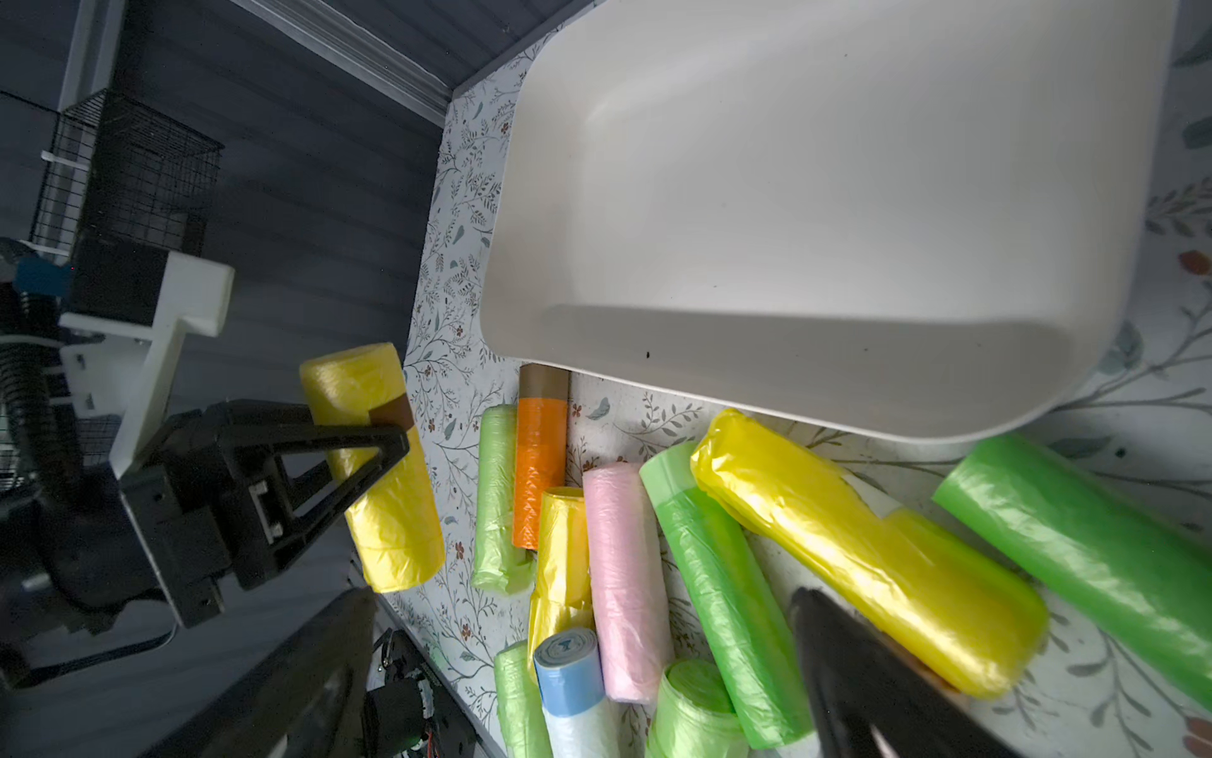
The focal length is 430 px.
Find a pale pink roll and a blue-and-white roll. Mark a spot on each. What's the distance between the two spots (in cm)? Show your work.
Pale pink roll: pixel (625, 548), depth ~ 27.8 cm
Blue-and-white roll: pixel (578, 712), depth ~ 26.5 cm
Gap across the image ~ 9.5 cm
Depth gap = 27.8 - 26.5 = 1.3 cm
Total distance = sqrt(gap across the image**2 + depth gap**2) = sqrt(9.5**2 + 1.3**2) = 9.6 cm
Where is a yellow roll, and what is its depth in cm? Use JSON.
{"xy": [940, 598], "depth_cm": 16.9}
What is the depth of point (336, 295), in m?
0.651
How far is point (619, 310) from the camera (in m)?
0.359
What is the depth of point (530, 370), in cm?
37.7
